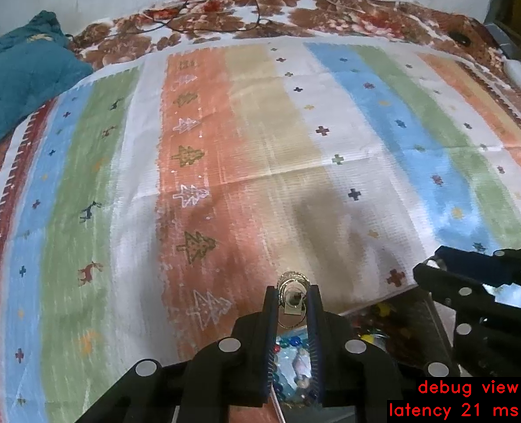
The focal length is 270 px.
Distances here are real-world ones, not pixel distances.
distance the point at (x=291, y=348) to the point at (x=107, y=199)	11.0 inches.
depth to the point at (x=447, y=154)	13.8 inches.
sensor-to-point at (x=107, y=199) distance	12.1 inches.
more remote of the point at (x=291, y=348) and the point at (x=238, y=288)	The point at (x=238, y=288).
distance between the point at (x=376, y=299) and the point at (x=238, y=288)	5.1 inches.
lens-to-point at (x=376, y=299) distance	8.6 inches.
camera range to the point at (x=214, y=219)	11.4 inches.
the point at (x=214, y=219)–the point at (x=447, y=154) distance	14.4 inches.
